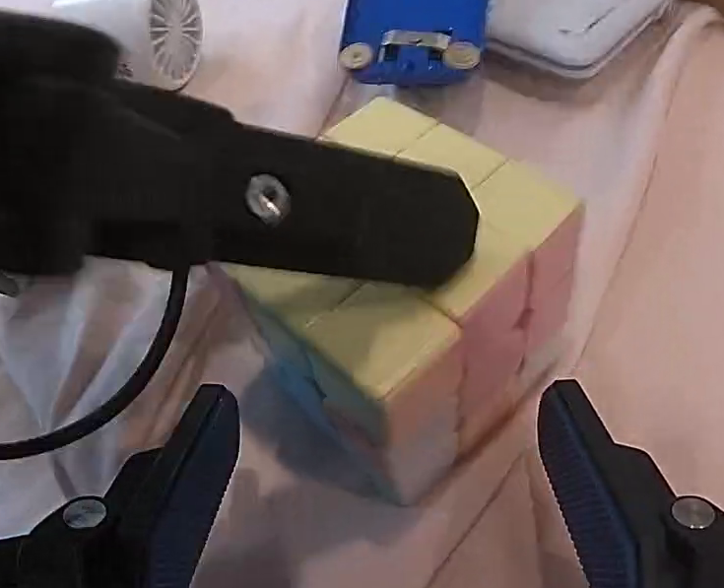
Operator: What's the depth to the surface at (603,388) (inches)? Digits only.
Robot: 6.7
Operator: Which lies at a shorter distance from the camera: the surface at (520,341) or the surface at (512,76)?
Robot: surface at (520,341)
Operator: Estimate how far from the lens the surface at (610,306) is. Answer in inches. Digits only.
Robot: 7.3
Operator: Does the camera see the surface at (340,436) at a greater distance than the surface at (206,118)? (Y/N)
Robot: Y
Operator: Tell me if the surface at (605,27) is nearer to the camera than 20 inches. (Y/N)
Robot: Y
Operator: If you stretched a string from the surface at (520,341) straight to the surface at (603,388), how long would it be (inches)? Digits only.
Robot: 1.6
